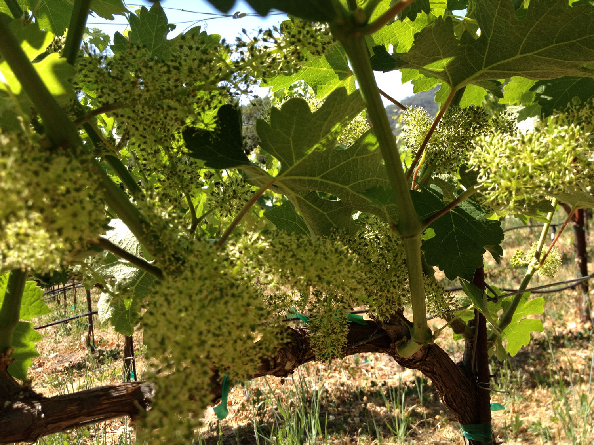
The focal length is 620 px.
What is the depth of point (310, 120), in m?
0.45
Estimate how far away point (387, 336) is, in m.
0.57
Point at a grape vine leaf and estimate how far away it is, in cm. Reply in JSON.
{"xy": [320, 161], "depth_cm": 46.2}
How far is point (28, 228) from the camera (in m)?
0.35
